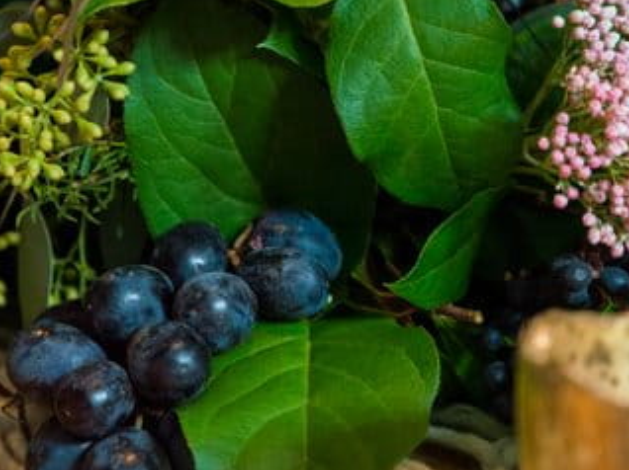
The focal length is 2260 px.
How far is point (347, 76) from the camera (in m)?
0.499
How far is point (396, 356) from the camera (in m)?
0.488
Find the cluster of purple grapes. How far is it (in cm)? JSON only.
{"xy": [155, 358], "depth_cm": 48.2}
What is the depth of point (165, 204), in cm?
52.0
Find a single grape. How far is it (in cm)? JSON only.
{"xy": [293, 237], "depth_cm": 51.3}
